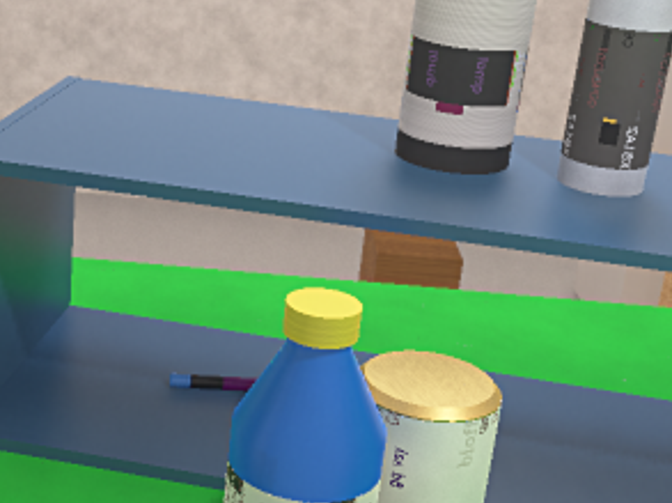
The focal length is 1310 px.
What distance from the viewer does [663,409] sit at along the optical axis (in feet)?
2.826

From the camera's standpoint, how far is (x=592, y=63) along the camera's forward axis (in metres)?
0.711

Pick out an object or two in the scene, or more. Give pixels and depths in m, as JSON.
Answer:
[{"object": "can", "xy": [427, 492], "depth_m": 0.575}, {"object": "bottle", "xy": [624, 56], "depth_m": 0.701}]

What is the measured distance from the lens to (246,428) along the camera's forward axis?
0.517m

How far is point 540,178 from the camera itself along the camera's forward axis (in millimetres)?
745

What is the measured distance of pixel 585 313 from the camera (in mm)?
1028

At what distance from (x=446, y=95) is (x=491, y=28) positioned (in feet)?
0.139

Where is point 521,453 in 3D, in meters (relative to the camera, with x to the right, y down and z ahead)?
(0.108, 0.119, 0.781)

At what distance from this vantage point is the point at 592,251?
0.645 m

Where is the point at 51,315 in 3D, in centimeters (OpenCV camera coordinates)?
(-19.0, 4.3, 86.6)

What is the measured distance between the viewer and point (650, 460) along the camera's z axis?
79.3 centimetres

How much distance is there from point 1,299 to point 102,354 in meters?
0.101

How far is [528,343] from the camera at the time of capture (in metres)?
0.959
